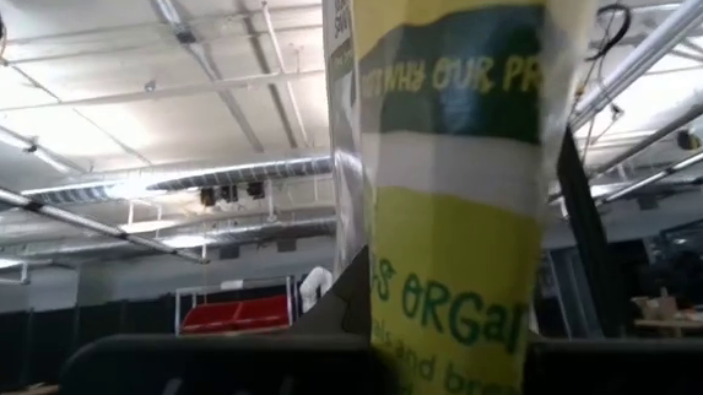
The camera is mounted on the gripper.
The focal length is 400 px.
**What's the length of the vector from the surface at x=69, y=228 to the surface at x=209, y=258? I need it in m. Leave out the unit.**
1.68

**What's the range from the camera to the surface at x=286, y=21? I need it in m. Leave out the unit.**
2.70

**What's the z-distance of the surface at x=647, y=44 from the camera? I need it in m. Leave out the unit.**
2.68

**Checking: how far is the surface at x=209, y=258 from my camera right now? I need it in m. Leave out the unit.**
4.92

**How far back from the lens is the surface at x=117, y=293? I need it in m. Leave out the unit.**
4.71

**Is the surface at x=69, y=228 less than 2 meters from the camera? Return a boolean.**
false

